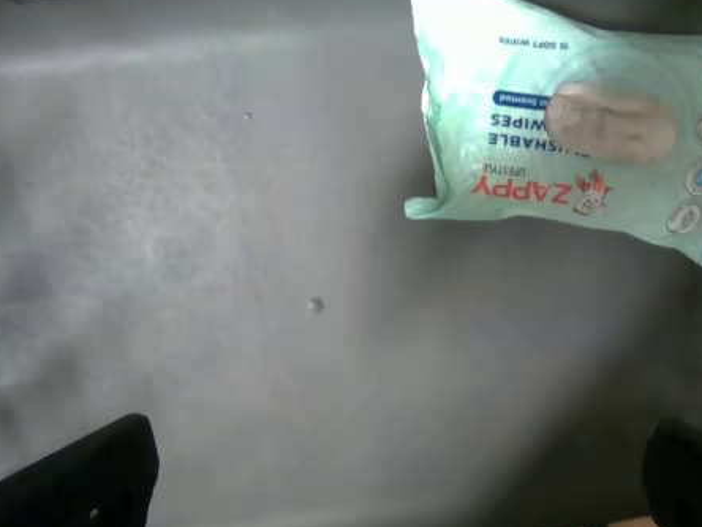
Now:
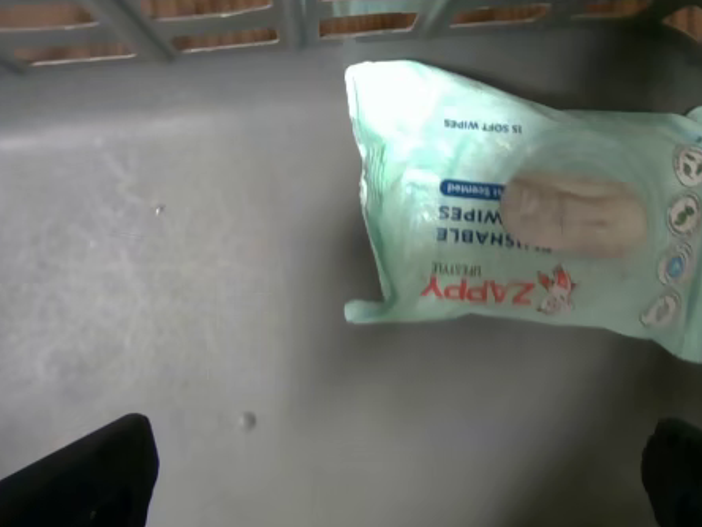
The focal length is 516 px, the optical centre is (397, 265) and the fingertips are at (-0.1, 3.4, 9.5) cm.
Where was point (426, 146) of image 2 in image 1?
[481, 60]
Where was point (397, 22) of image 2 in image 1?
out of view
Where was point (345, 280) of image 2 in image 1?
[406, 181]
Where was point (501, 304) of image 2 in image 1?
[542, 203]
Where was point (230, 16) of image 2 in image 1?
out of view
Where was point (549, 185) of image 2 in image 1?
[591, 101]
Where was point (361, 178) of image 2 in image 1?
[423, 88]
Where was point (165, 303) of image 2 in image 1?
[250, 198]
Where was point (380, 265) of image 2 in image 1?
[437, 165]
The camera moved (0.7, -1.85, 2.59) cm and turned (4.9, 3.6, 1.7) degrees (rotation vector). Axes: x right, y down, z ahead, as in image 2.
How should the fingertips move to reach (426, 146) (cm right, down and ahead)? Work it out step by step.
Match in image 1: (481, 60)
Lens distortion: small
Corrected for the turn = (481, 60) rotated by (-4.9, -3.6, -1.7) degrees = (441, 109)
Shift in y = 109 - 146 = -37 px
Pixels from centre = 109 - 265 = -156 px
Depth = (focal length · move down - pixels from centre · move ahead) / shift = (516 · (-1.85) - (-156) · 2.59) / (-37) = (-954.6 - (-404.04)) / (-37) = -550.56 / (-37) = 14.9 cm
Right of the camera = (x - centre x) · depth / focal length = (426 - 397) · 14.9 / 516 = 0.8 cm
Down from the camera = (y - centre y) · depth / focal length = (146 - 265) · 14.9 / 516 = -3.4 cm
From the fingertips = (right, down, depth) - fingertips = (0.8, -3.4, 14.9) - (-0.1, 3.4, 9.5) = (0.9, -6.8, 5.4) cm
Between the fingers? no
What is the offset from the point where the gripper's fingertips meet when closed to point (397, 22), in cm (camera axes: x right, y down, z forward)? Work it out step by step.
Match in image 1: out of view, so can't triangulate
Depth by eye ≈ 14.4 cm
Right of the camera = (x - centre x) · depth / focal length = (397 - 397) · 14.4 / 516 = 0.0 cm
Down from the camera = (y - centre y) · depth / focal length = (22 - 265) · 14.4 / 516 = -6.8 cm
From the fingertips = (right, down, depth) - fingertips = (0.0, -6.8, 14.4) - (-0.1, 3.4, 9.5) = (0.1, -10.2, 4.9) cm
Between the fingers? no
